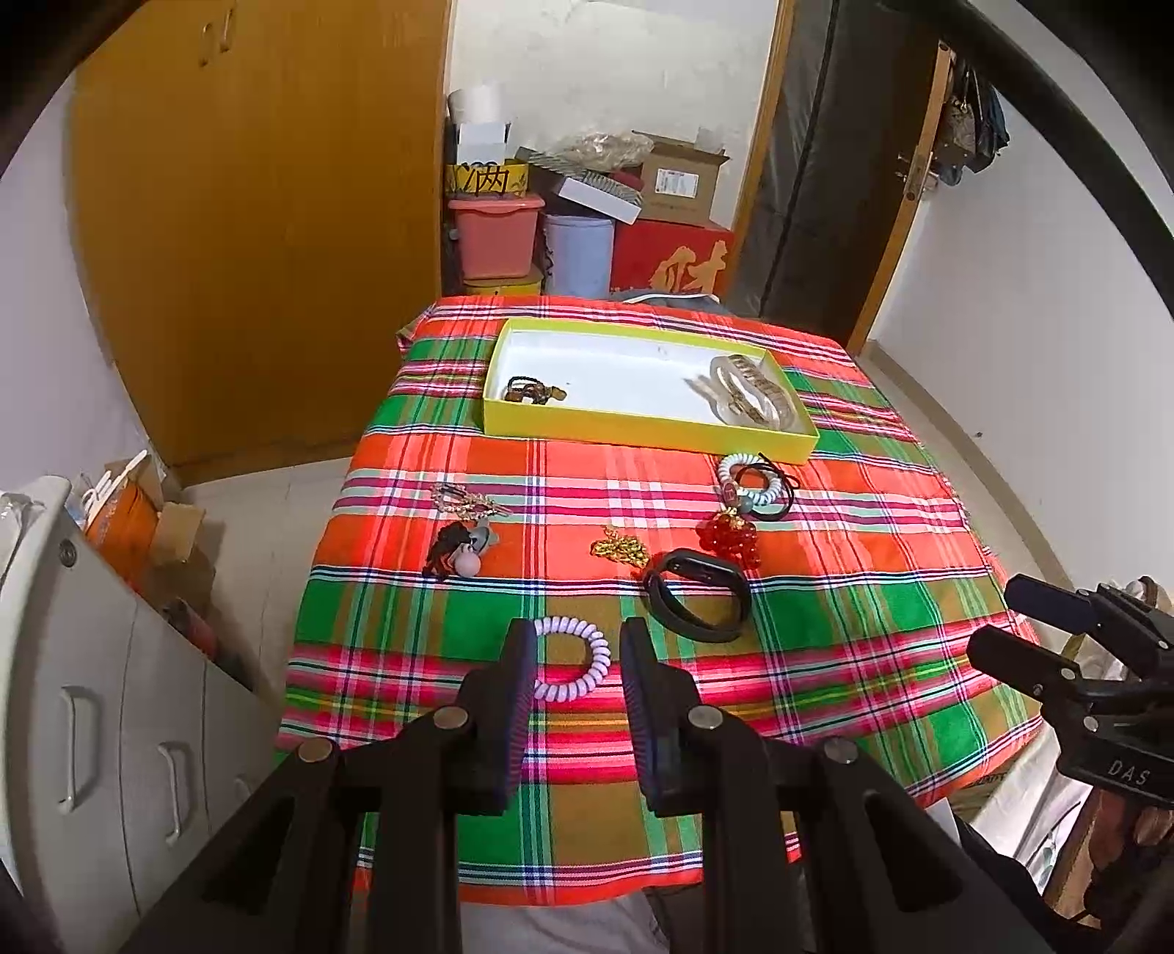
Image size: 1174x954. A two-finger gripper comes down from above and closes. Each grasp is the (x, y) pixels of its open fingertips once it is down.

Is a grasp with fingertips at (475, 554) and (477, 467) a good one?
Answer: No

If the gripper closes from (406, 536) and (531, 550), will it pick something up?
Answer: Yes

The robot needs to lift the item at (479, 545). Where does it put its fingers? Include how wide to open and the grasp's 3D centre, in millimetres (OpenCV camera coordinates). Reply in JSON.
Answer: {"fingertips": [[429, 531], [503, 567]], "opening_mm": 55, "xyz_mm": [-72, 23, 271]}

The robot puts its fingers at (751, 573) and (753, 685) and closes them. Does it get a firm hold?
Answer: No

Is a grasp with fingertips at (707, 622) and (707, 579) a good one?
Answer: No

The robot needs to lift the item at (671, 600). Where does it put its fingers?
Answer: [[632, 594], [757, 594]]

